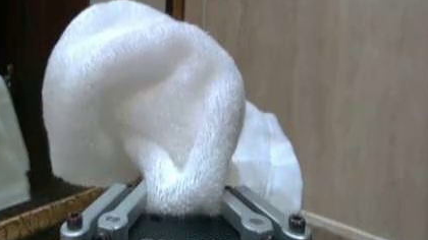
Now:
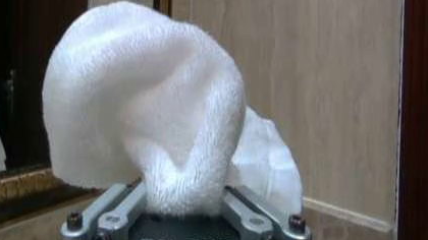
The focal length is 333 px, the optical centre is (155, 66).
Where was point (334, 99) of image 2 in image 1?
[367, 116]
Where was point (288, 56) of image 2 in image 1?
[315, 66]
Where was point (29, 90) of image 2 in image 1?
[27, 86]
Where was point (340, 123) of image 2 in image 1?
[374, 143]
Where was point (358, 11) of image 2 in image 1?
[396, 20]
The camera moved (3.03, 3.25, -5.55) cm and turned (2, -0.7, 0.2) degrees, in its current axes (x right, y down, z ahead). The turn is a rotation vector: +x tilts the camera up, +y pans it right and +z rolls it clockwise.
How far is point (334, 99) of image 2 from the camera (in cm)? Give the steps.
In image 1: (367, 116)
Lens distortion: small, but non-square pixels can throw off triangulation
Depth by eye: about 55.5 cm
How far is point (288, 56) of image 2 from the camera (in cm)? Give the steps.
In image 1: (315, 66)
Lens distortion: small
With the camera's turn undone = (315, 66) rotated by (-2, 0.7, -0.2) degrees = (320, 77)
Shift in x = 320 - 288 = 32 px
Pixels from centre = 320 - 155 = 165 px
Depth = (focal length * move right - pixels from centre * move ahead) / shift = (333 * 3.03 - 165 * (-5.55)) / 32 = (1008.99 - (-915.75)) / 32 = 1924.74 / 32 = 60.1 cm
